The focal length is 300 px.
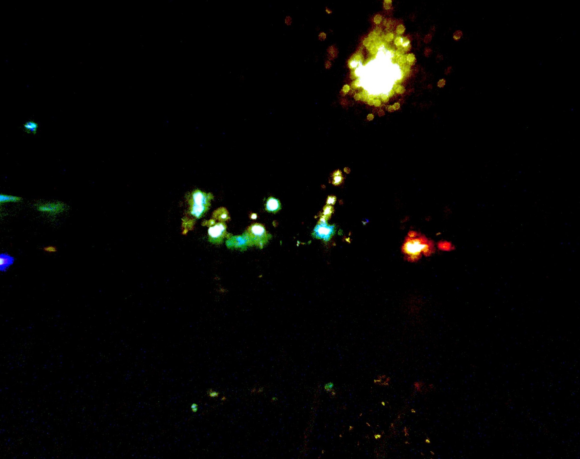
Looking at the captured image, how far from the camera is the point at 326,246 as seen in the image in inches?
1179

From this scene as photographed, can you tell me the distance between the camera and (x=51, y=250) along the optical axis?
651 cm

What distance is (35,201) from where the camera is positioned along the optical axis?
5.68 m

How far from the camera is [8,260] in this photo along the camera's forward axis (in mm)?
5563

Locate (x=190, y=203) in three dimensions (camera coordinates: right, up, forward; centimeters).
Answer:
(-695, 186, 2228)

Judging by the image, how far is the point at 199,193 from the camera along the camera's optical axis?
22205 mm

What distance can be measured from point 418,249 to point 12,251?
8631 millimetres

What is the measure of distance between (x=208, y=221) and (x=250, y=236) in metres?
6.50

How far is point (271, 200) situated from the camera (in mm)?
25313

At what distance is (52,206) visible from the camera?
20.0 feet

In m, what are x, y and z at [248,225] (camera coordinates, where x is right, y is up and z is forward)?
(-3.16, 0.30, 24.34)

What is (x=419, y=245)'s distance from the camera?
26.0 ft

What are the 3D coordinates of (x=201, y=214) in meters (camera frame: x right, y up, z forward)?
(-4.99, 0.85, 17.97)

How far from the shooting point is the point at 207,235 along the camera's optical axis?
22.3 meters
